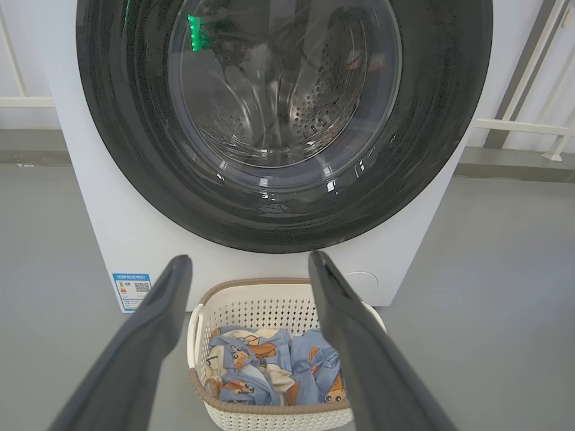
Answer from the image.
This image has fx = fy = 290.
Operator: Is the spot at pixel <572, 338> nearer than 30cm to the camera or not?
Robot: no
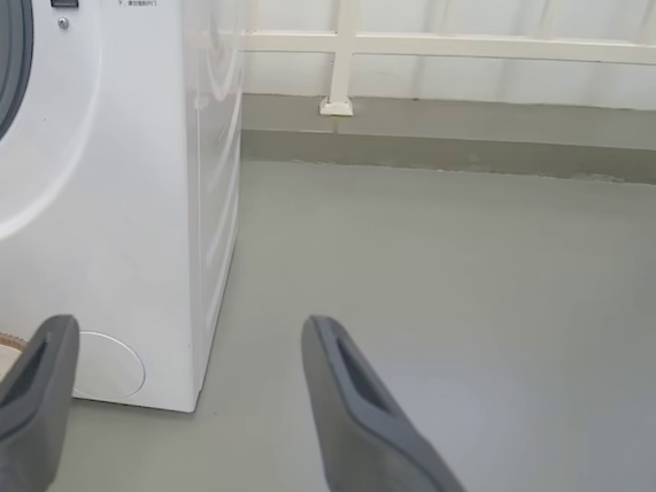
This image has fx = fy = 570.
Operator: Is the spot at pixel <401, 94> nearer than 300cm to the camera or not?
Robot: yes
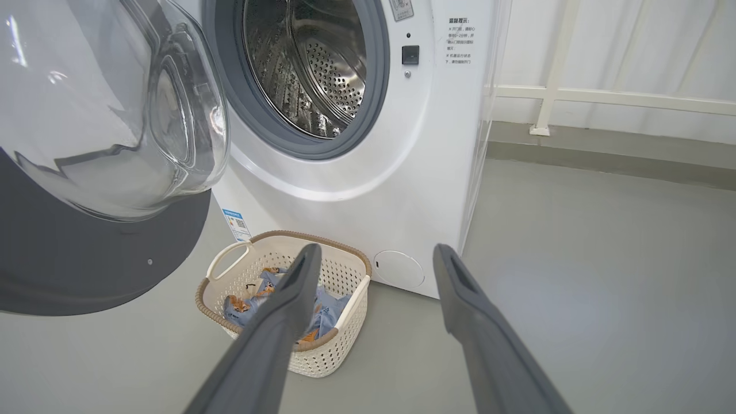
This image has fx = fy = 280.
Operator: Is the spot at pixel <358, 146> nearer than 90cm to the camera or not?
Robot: yes
